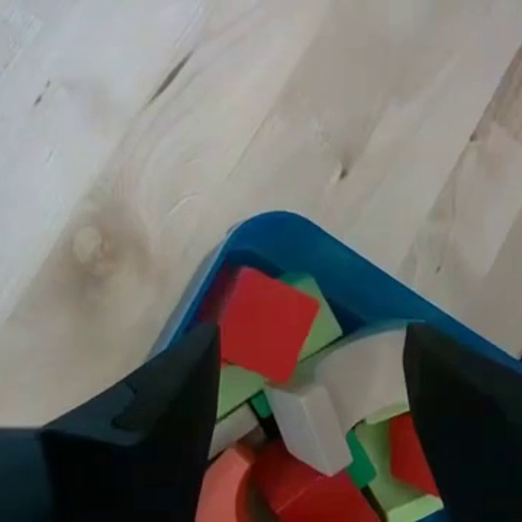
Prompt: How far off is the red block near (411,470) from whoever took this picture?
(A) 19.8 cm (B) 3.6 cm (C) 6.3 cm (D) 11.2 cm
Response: (A) 19.8 cm

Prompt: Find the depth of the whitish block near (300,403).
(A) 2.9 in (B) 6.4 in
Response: (B) 6.4 in

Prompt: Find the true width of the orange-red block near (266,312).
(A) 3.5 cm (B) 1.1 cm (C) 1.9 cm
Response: (A) 3.5 cm

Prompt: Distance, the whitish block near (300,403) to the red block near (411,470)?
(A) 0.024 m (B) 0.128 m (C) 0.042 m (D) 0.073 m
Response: (D) 0.073 m

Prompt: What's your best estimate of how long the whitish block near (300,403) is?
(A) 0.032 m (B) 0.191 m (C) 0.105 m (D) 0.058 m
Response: (A) 0.032 m

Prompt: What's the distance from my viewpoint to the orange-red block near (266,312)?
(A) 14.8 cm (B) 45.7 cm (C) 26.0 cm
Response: (A) 14.8 cm

